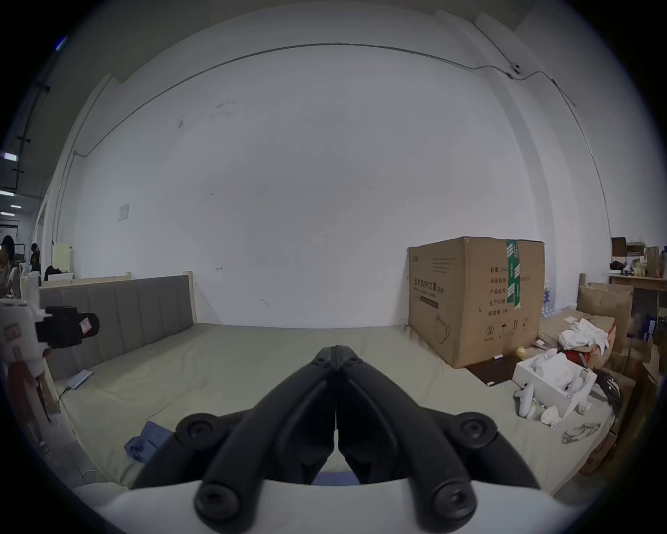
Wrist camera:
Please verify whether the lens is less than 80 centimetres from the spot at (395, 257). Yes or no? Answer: No
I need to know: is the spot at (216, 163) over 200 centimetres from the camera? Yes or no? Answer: No
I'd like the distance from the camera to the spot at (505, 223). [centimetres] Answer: 115.7
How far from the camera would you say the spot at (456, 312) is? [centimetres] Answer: 63.5
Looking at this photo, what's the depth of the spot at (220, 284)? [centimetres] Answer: 121.3
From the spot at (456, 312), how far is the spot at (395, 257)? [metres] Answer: 0.608
